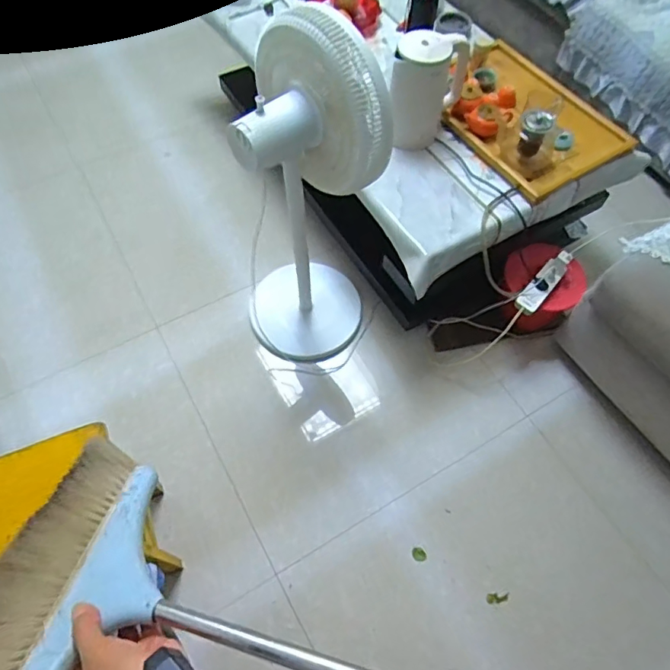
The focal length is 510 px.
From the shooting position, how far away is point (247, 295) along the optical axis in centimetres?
151.1

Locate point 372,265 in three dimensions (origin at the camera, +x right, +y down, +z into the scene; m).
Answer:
(0.109, -0.202, 1.481)

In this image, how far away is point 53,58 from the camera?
6.933 ft

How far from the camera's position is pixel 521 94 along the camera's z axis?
1.43 meters

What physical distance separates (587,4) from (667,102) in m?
0.48

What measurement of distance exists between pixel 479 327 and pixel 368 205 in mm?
507

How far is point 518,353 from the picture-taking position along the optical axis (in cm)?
150.7

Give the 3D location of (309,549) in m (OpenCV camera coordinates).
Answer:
(-0.063, 0.529, 1.260)

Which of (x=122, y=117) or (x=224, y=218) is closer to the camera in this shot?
(x=224, y=218)

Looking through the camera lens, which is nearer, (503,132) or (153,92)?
(503,132)

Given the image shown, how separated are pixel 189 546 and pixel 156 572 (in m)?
0.28

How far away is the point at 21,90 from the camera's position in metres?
2.04

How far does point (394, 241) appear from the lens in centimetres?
126.7

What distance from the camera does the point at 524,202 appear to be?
1.27m

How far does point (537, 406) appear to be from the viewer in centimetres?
147.0

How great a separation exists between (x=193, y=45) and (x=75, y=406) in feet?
4.85

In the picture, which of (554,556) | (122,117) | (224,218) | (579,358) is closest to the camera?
(554,556)

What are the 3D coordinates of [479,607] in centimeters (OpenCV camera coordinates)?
(34.3, 64.7, 121.4)

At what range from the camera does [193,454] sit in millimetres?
1367

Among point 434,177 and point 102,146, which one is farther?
point 102,146

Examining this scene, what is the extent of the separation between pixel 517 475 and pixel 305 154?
100.3 cm

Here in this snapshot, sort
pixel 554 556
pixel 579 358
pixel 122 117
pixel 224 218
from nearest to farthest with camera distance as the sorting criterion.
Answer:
pixel 554 556, pixel 579 358, pixel 224 218, pixel 122 117

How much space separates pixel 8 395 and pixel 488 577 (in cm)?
135.4
